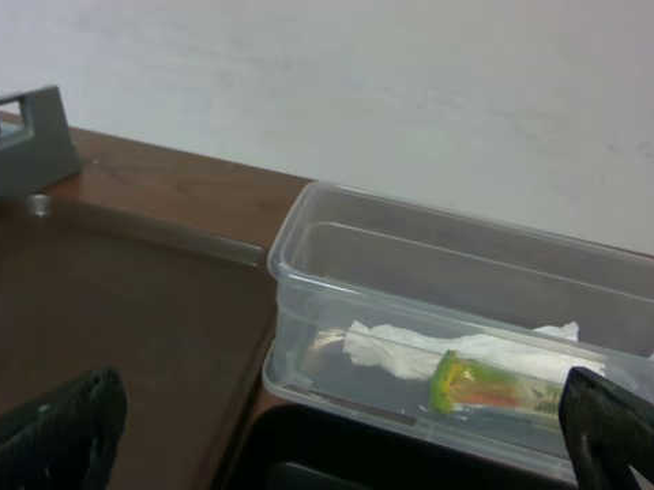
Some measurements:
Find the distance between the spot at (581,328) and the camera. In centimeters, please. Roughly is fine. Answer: Somewhere near 36 centimetres.
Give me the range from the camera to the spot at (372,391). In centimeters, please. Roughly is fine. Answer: 31 centimetres.
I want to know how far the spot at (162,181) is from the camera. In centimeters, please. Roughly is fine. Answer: Estimated at 54 centimetres.
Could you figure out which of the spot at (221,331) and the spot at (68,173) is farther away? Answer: The spot at (68,173) is the more distant one.
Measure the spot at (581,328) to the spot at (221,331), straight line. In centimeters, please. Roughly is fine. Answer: It comes to 29 centimetres.
